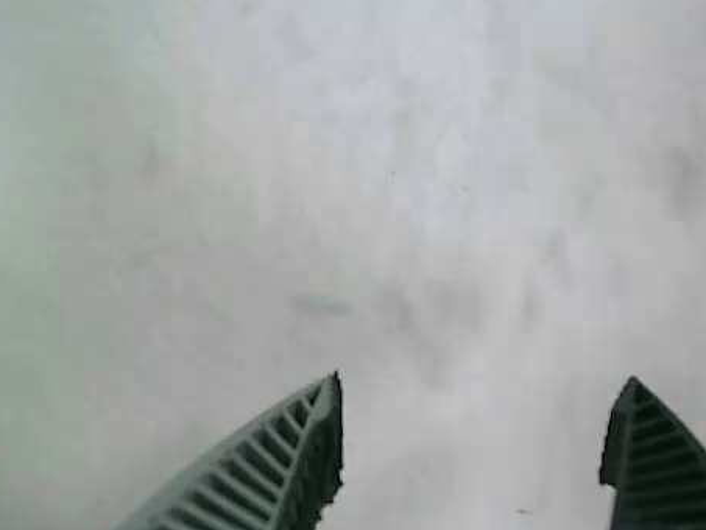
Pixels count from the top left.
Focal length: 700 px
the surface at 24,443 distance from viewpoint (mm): 168
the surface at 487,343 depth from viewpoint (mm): 157
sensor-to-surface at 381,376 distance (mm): 160
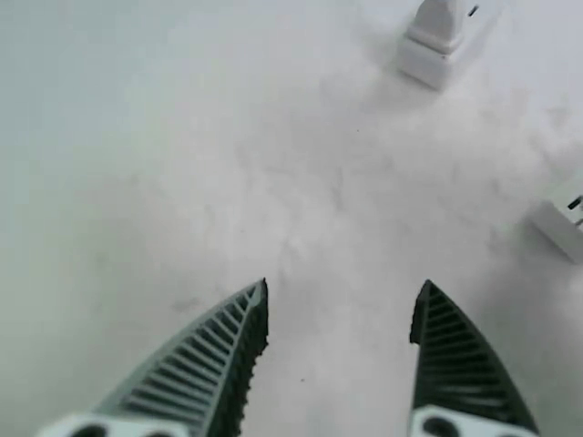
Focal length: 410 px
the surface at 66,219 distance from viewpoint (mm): 224
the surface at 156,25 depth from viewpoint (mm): 256
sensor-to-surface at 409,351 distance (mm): 166
